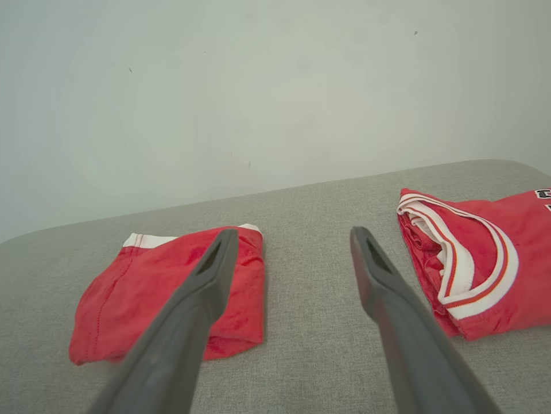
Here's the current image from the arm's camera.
Input: Depth of the jersey lettered BULLS at pixel (544, 269) from the viewer? Answer in a sentence.
Output: The estimated depth of the jersey lettered BULLS at pixel (544, 269) from the camera is 18.8 cm.
Input: How far is the point at (542, 272) from me, looking through this camera? Answer in a sentence.
Output: The point at (542, 272) lies at roughly 18.7 cm from the camera.
Input: Please tell me the depth of the point at (78, 176) as seen from the camera. Answer in a sentence.
Output: The estimated depth of the point at (78, 176) from the camera is 74.4 cm.
Input: At what distance from the camera does the point at (469, 319) appear? Answer in a sentence.
Output: The depth of the point at (469, 319) is 17.0 cm.
Input: camera to the point at (55, 129) distance pls
Answer in a sentence.
Output: Measured from the camera, the point at (55, 129) is 69.5 cm away.
